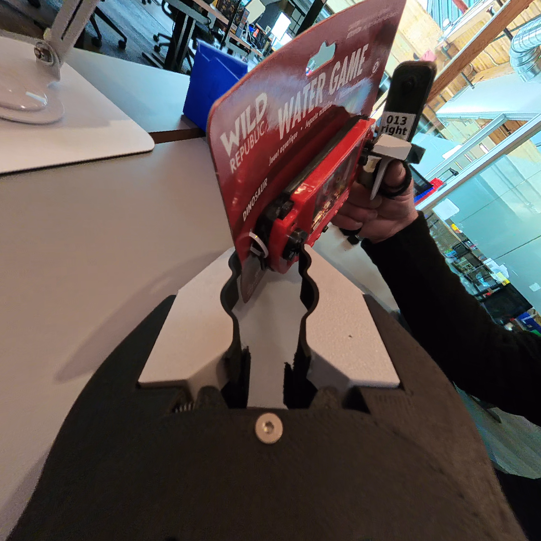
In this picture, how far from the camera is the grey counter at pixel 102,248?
177 millimeters.
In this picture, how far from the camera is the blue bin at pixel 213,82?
355 millimeters.
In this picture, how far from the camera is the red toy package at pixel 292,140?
126 millimeters.
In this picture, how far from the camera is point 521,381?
314 millimeters.
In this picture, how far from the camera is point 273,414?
52 millimeters.
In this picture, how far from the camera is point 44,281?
143 millimeters.
